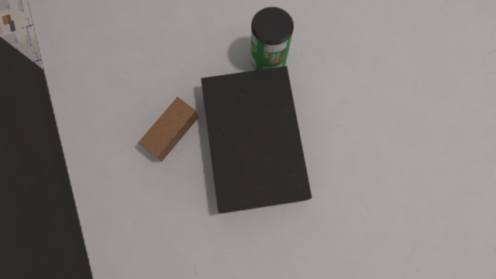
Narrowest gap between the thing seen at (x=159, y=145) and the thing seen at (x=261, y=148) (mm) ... 16
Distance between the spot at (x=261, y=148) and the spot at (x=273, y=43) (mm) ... 165
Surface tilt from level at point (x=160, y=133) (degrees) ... 0
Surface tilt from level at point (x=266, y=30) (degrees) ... 0
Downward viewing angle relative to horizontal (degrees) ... 77
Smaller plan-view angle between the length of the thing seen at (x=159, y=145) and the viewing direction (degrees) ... 38
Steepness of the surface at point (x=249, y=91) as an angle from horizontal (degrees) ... 0
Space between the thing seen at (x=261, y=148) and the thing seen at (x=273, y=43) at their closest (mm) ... 7
